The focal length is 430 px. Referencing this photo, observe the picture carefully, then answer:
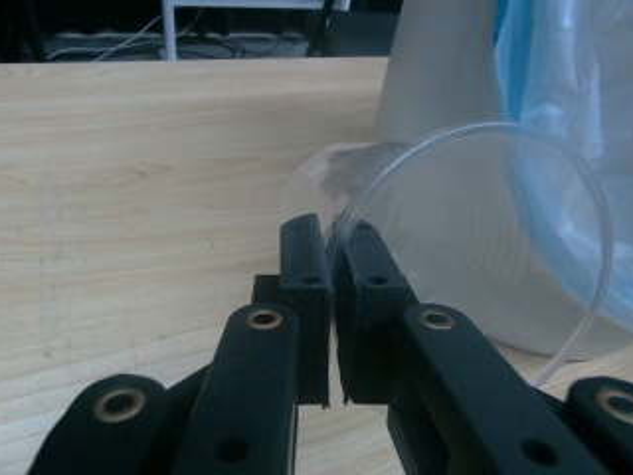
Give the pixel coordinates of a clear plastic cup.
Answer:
[467, 246]

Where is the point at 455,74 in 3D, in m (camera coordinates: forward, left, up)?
(0.174, -0.055, 0.064)

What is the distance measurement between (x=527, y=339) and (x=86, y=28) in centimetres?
217.7

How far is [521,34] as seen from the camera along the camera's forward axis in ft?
0.430

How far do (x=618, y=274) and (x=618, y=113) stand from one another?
2.75 inches

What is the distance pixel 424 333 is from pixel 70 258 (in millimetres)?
238

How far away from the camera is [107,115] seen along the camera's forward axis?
1.175 ft

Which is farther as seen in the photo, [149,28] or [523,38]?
[149,28]

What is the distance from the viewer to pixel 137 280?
24.2cm

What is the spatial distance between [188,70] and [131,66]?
0.059 metres

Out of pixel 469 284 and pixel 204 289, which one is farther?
pixel 204 289

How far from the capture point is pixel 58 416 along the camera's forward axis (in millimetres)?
182

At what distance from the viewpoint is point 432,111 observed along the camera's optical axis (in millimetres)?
193

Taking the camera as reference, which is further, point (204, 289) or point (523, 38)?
point (204, 289)

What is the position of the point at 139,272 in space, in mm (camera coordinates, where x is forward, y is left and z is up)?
(246, 105, -20)

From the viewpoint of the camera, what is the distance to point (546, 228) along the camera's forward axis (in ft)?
0.557

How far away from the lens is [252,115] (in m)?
0.397

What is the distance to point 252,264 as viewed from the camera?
26.6 cm
